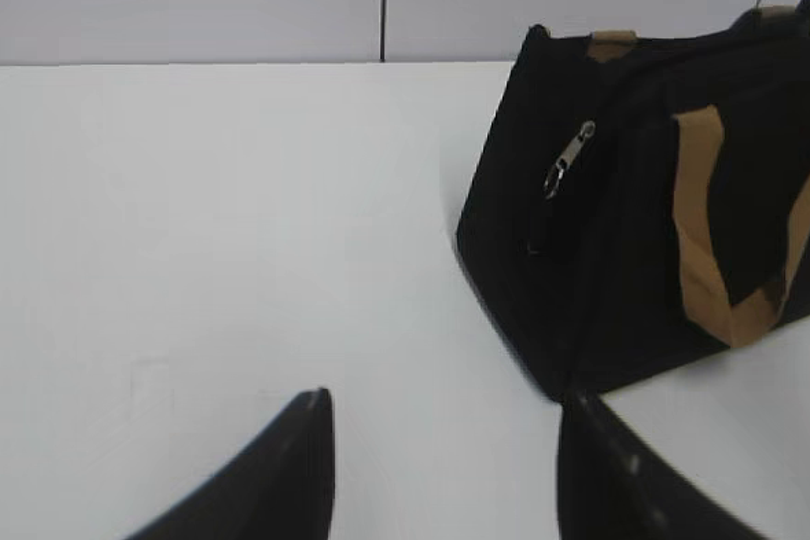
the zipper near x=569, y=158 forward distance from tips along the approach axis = 22.9 centimeters
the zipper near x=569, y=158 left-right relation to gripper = right
